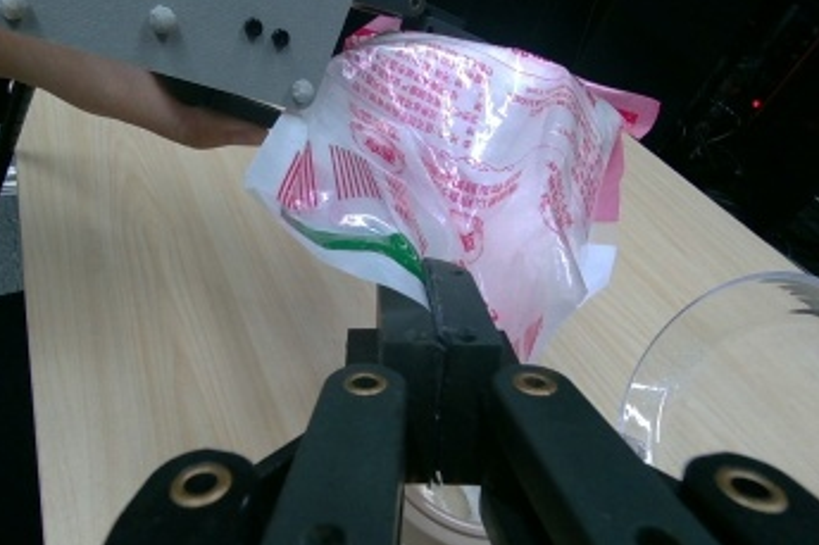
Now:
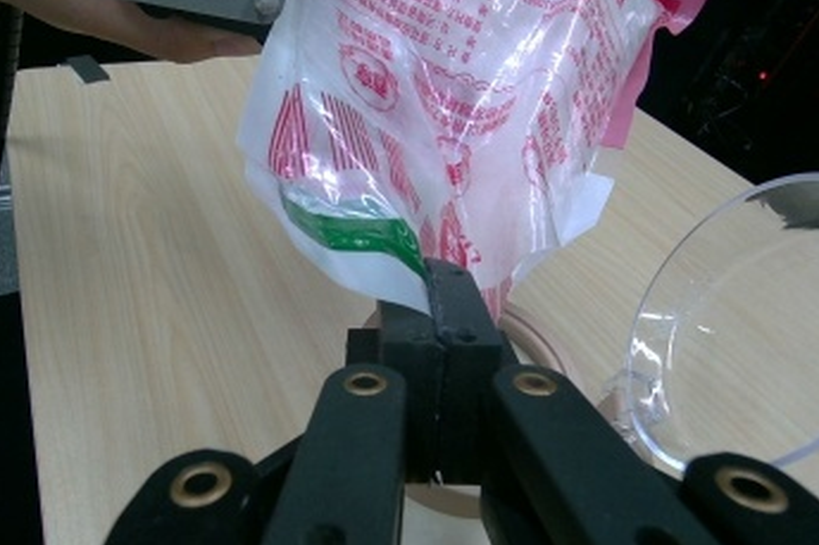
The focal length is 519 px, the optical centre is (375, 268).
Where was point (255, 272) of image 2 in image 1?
[258, 296]
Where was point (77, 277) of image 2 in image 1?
[83, 293]
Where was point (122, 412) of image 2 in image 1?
[125, 434]
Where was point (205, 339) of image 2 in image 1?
[207, 362]
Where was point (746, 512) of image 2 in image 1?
on the gripper
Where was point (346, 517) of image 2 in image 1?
on the gripper
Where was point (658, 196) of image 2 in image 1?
[649, 233]
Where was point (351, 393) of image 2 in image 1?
on the gripper
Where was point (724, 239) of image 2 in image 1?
[709, 319]
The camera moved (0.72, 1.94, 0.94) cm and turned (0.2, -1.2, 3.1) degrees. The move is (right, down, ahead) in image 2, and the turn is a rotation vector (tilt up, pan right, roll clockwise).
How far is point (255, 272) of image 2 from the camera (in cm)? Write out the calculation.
Same point in image 1: (258, 296)
Lens distortion: small
With the camera's turn undone = (258, 296) rotated by (-0.2, 1.2, -3.1) degrees = (271, 304)
Parallax in y = 304 - 272 = 32 px
Pixels from centre = 304 - 268 = 36 px
Depth = (focal length * move down - pixels from centre * move ahead) / parallax = (519 * 1.94 - 36 * 0.94) / 32 = (1006.86 - 33.84) / 32 = 973.02 / 32 = 30.4 cm
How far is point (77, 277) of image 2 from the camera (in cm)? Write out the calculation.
Same point in image 1: (83, 293)
Lens distortion: small
With the camera's turn undone = (83, 293) rotated by (-0.2, 1.2, -3.1) degrees = (99, 310)
Parallax in y = 310 - 277 = 33 px
Pixels from centre = 310 - 268 = 42 px
Depth = (focal length * move down - pixels from centre * move ahead) / parallax = (519 * 1.94 - 42 * 0.94) / 33 = (1006.86 - 39.48) / 33 = 967.38 / 33 = 29.3 cm
